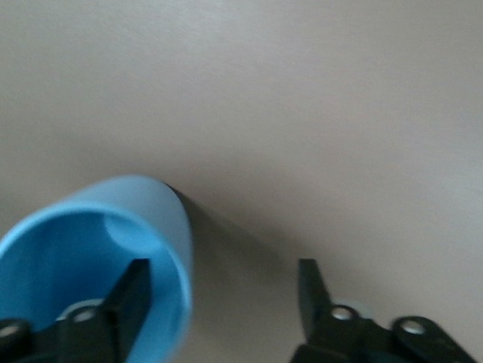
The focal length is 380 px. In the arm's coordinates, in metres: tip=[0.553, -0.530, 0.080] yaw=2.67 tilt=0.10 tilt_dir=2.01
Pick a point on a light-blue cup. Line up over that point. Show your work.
Light-blue cup: pixel (64, 256)
Going straight down, the gripper lands at: (221, 213)
Error right in the picture: about -0.082 m
Error up in the picture: about -0.004 m
Picture right, in the arm's axes = (cos(yaw), sin(yaw)) = (cos(2.67), sin(2.67)) = (-0.891, 0.454)
Picture up, in the arm's axes = (-sin(yaw), cos(yaw)) = (-0.454, -0.891)
Move = error right * picture right + error up * picture up = -0.082 * (-0.891, 0.454) + (-0.004) * (-0.454, -0.891) = (0.075, -0.034) m
Target = tip + move = (0.553, -0.530) + (0.075, -0.034) = (0.628, -0.564) m
Distance to move = sqrt(0.075^2 + (-0.034)^2) = 0.082 m
Lined up already (within 0.02 m)? 0.082 >= 0.02, so no
